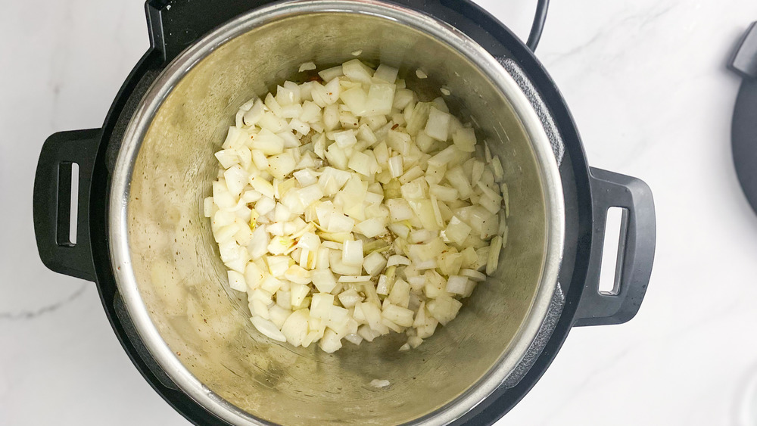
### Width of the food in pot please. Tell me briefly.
About 19.5 cm across.

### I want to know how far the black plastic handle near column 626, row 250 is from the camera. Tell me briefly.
Roughly 36.4 cm from the viewpoint.

